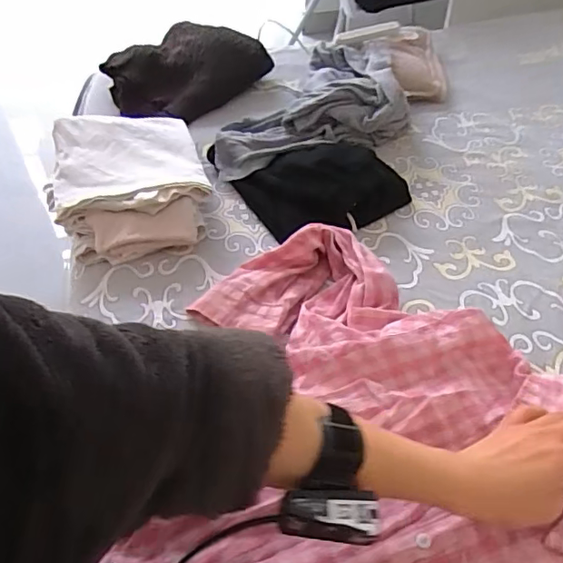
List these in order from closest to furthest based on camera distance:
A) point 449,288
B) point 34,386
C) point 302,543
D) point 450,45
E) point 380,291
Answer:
point 34,386 < point 302,543 < point 380,291 < point 449,288 < point 450,45

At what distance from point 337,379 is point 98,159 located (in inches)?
18.76

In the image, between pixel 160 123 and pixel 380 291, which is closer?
pixel 380 291

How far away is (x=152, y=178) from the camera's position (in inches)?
29.03

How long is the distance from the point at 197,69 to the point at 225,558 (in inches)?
31.42

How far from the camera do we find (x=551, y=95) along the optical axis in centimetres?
101.2

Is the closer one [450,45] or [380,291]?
[380,291]

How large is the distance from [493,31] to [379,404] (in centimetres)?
92.8

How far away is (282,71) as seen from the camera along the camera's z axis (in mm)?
1039

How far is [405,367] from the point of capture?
54.2 centimetres

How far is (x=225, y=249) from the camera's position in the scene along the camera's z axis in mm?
721

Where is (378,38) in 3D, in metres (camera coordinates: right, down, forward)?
(0.184, -0.462, 1.011)

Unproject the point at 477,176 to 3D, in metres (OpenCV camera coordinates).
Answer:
(0.302, -0.162, 0.821)

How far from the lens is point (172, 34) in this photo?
99.5cm

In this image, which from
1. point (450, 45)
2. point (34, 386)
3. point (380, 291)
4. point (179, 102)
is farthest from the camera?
point (450, 45)

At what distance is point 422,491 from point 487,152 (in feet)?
2.056

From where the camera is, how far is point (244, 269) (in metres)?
0.680

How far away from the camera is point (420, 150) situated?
0.870 metres

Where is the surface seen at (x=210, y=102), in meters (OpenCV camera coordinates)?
(-0.128, -0.321, 0.952)

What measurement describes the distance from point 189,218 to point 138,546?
1.330 ft

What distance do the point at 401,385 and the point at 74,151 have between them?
561 mm

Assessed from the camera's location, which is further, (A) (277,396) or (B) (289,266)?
(B) (289,266)

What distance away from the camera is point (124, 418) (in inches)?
11.94
